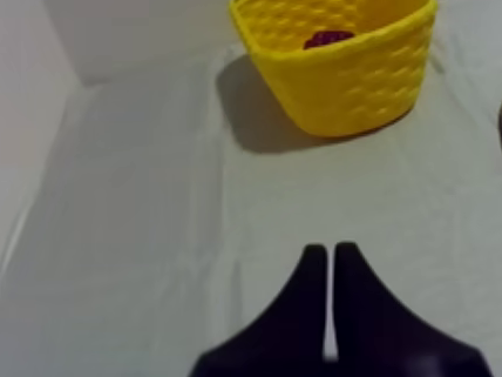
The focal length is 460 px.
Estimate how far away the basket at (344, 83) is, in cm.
43.2
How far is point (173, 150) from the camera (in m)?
0.503
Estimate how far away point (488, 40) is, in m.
0.562
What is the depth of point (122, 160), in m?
0.509
